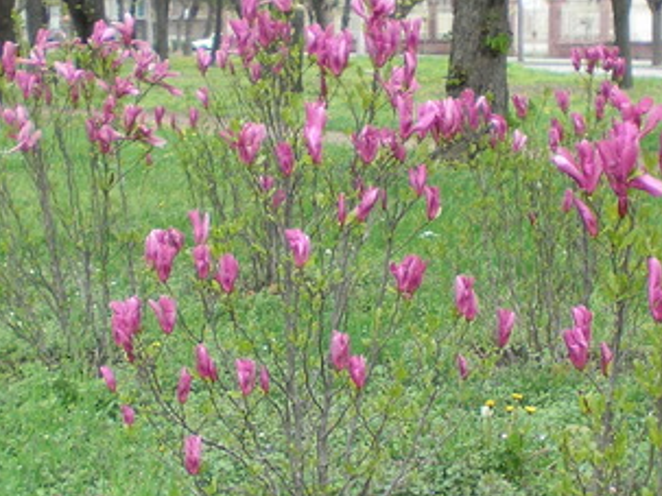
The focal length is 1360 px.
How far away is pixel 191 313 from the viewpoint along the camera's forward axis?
6521mm

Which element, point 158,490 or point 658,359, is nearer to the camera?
point 658,359

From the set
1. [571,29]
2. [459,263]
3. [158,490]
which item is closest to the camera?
[158,490]

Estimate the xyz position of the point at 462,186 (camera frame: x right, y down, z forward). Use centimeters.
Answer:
(87, -40, 906)

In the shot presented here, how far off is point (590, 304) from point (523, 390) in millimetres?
436

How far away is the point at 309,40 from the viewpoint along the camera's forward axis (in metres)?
3.69

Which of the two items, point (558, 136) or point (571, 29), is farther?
point (571, 29)

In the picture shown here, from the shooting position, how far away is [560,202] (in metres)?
5.49

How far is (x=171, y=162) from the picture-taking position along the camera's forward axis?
12.1 m

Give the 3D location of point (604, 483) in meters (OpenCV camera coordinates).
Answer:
(0.46, 0.39, 2.25)

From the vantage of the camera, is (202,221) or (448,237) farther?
(448,237)

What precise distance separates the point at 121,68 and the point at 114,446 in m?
1.50

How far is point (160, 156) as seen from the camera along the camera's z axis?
1275 cm

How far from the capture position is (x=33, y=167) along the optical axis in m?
5.90

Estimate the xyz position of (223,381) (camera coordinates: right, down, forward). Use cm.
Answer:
(-38, 47, 475)

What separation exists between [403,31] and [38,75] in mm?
2687

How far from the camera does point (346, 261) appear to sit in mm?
3624

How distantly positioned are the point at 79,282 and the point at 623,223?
4580 millimetres

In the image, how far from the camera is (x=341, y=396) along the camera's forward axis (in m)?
4.73

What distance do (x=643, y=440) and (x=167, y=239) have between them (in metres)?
1.73

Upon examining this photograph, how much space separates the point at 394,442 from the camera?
4.21 m

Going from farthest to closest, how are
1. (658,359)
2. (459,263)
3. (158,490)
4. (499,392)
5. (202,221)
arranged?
1. (459,263)
2. (499,392)
3. (158,490)
4. (202,221)
5. (658,359)

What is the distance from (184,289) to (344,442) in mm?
2724
